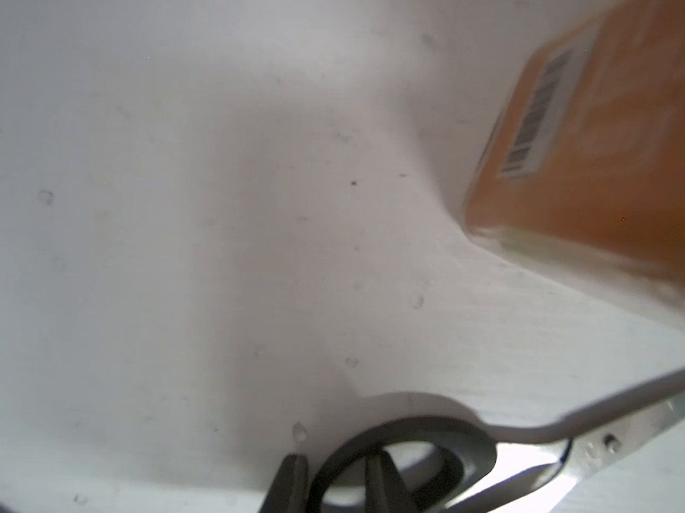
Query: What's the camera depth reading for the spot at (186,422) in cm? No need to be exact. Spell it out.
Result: nine centimetres
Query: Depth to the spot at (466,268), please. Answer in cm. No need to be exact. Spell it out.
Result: nine centimetres
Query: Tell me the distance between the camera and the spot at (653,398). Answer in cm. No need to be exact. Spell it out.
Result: nine centimetres
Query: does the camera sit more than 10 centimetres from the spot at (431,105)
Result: no
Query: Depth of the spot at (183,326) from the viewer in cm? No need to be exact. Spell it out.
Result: nine centimetres
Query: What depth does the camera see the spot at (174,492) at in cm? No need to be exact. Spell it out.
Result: nine centimetres
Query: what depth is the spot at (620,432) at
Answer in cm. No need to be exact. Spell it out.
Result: nine centimetres
